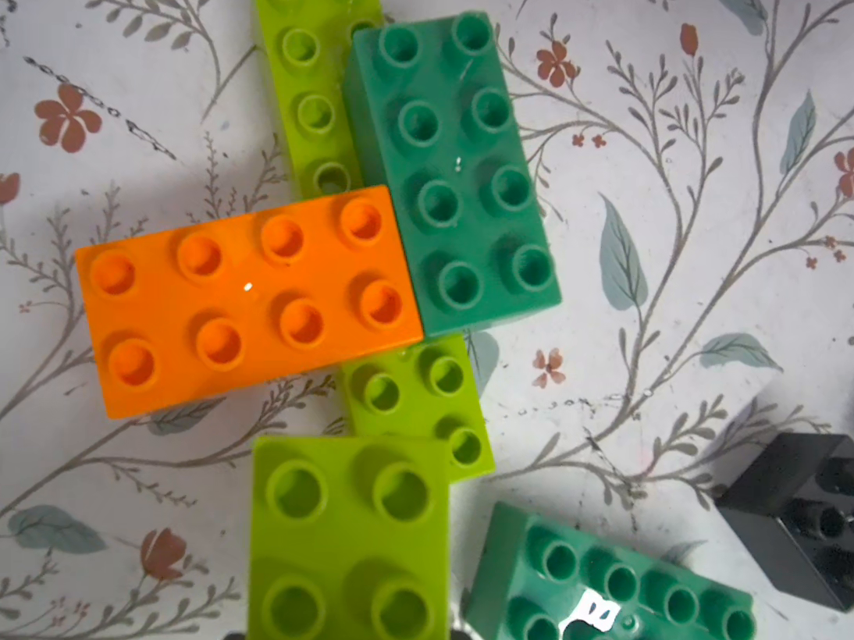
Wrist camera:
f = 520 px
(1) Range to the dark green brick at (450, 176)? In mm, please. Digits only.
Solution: 121
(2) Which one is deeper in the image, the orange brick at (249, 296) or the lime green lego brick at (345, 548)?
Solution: orange brick
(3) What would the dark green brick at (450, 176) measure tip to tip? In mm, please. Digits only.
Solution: 68
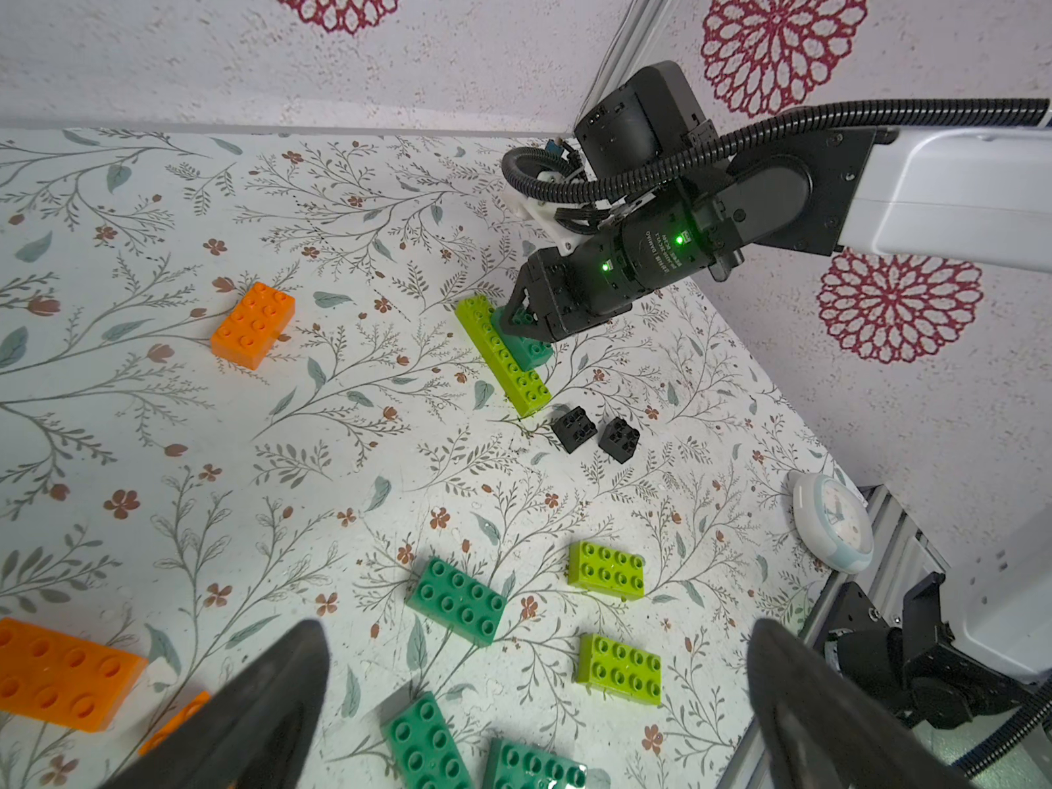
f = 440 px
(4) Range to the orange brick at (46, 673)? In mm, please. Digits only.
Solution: 214
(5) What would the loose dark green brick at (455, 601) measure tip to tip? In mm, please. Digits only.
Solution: 63
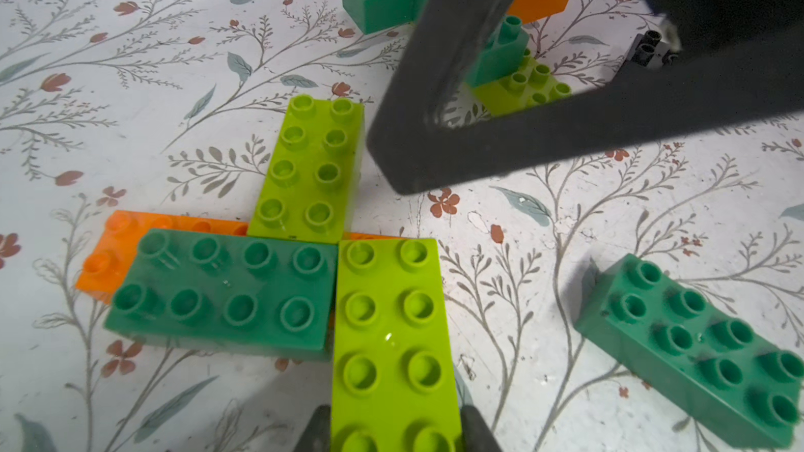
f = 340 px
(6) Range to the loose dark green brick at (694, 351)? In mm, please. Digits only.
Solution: 119
